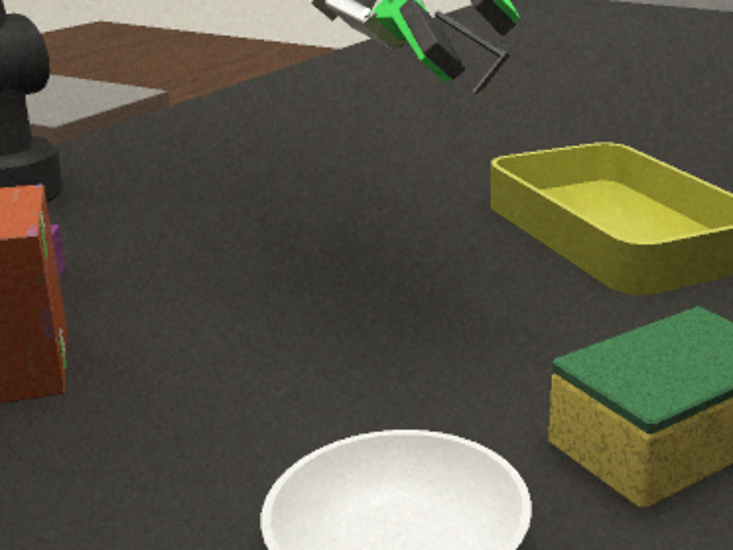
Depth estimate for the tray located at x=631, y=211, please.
64.1 cm
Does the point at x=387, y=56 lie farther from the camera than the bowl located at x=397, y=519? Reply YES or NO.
YES
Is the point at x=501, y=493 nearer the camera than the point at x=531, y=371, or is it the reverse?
The point at x=501, y=493
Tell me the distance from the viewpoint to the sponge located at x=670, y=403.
35.4 cm
